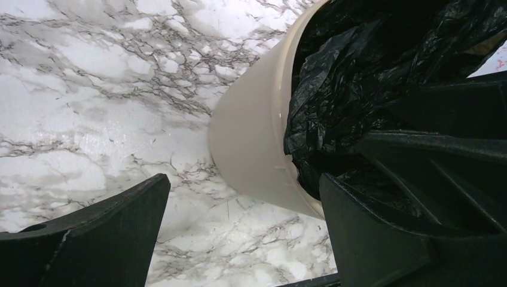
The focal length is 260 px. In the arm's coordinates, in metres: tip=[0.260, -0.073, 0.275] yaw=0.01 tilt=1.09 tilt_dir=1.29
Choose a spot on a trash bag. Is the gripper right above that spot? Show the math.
Trash bag: pixel (382, 47)
Going straight down, the gripper lands at: (164, 182)
Error right in the picture ≈ 0.105 m
Error up in the picture ≈ 0.099 m
Picture right, in the arm's axes = (cos(yaw), sin(yaw)) = (cos(0.01), sin(0.01)) = (1.000, 0.010)
Picture up, in the arm's axes = (-sin(yaw), cos(yaw)) = (-0.010, 1.000)
Move = error right * picture right + error up * picture up = 0.105 * (1.000, 0.010) + 0.099 * (-0.010, 1.000) = (0.104, 0.100) m
Target = tip + move = (0.260, -0.073) + (0.104, 0.100) = (0.364, 0.027) m
Distance to move = sqrt(0.104^2 + 0.100^2) = 0.144 m
Lined up (within 0.02 m)? 0.144 >= 0.02, so no
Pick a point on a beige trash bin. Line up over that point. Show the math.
Beige trash bin: pixel (257, 170)
Going straight down, the gripper lands at: (164, 182)
Error right in the picture ≈ 0.065 m
Error up in the picture ≈ 0.012 m
Picture right, in the arm's axes = (cos(yaw), sin(yaw)) = (cos(0.01), sin(0.01)) = (1.000, 0.010)
Picture up, in the arm's axes = (-sin(yaw), cos(yaw)) = (-0.010, 1.000)
Move = error right * picture right + error up * picture up = 0.065 * (1.000, 0.010) + 0.012 * (-0.010, 1.000) = (0.065, 0.013) m
Target = tip + move = (0.260, -0.073) + (0.065, 0.013) = (0.325, -0.060) m
Distance to move = sqrt(0.065^2 + 0.013^2) = 0.066 m
Lined up already (within 0.02 m)? 0.066 >= 0.02, so no
